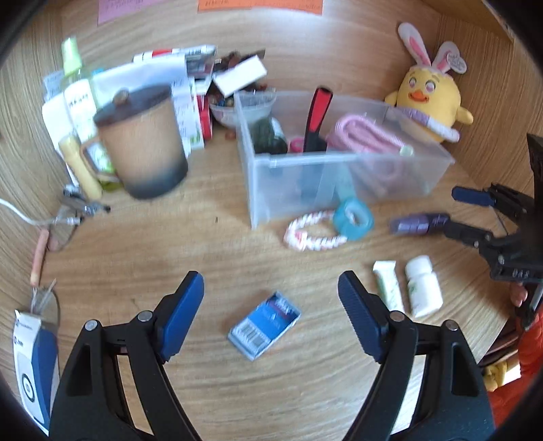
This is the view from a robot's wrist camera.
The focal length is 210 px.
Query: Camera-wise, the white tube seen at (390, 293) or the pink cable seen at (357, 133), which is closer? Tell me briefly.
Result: the white tube
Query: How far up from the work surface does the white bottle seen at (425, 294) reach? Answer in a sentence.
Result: It's 2.7 cm tall.
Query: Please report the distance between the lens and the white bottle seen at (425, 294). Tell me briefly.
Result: Roughly 13.0 cm from the viewpoint.
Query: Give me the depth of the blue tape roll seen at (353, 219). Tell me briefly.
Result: 19.8 cm, roughly.
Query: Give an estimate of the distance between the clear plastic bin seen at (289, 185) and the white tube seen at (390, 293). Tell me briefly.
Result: 12.5 cm or so.
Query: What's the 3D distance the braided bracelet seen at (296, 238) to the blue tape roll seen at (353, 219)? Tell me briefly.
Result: Close to 6.5 cm.
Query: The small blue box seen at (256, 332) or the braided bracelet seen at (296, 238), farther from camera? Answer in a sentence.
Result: The braided bracelet, it's more distant.
